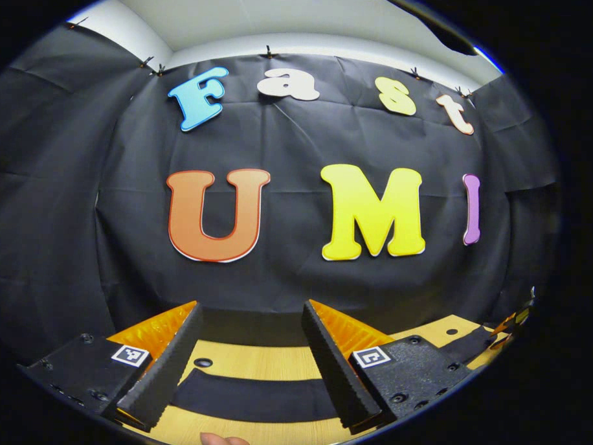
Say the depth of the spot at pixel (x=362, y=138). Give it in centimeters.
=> 58.7
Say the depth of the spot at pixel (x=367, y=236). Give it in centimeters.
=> 55.0
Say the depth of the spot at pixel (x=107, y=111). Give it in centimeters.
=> 40.5
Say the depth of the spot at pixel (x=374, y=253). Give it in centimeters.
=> 54.8
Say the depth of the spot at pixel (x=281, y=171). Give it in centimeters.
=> 55.8
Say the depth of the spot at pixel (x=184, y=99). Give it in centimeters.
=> 52.5
